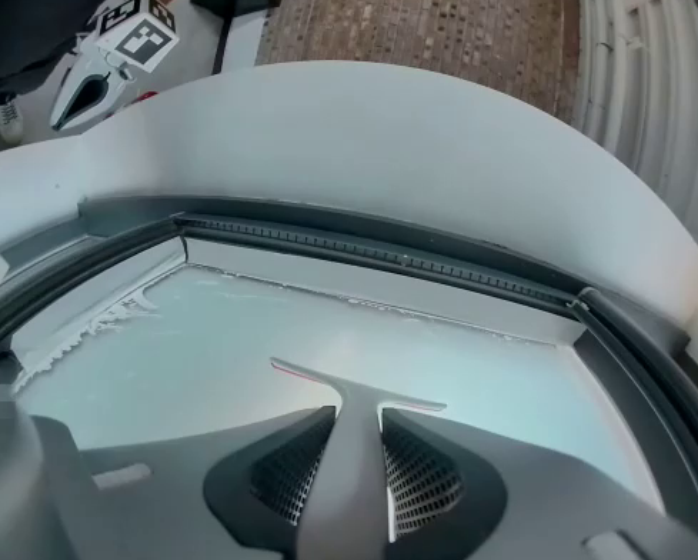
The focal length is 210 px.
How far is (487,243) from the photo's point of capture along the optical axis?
326 mm

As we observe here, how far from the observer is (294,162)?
36.1 cm

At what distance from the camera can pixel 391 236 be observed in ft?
1.086

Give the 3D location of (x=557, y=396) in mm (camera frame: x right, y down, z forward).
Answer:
(264, 142, 179)

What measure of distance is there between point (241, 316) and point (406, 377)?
212 millimetres

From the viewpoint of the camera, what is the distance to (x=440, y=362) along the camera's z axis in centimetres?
22.7

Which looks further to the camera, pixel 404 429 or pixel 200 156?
pixel 200 156

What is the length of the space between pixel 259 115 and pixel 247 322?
1.192ft

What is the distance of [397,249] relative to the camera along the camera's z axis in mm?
308

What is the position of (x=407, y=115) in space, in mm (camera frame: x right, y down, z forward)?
(86, -261, 292)

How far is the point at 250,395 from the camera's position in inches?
6.52

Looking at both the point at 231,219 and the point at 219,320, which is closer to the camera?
the point at 219,320

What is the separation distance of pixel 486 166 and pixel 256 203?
39.0 centimetres

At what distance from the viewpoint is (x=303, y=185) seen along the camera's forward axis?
0.374m

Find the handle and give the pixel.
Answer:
(349, 446)

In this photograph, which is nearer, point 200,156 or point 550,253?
point 550,253

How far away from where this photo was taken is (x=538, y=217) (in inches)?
11.73

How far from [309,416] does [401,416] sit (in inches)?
1.78
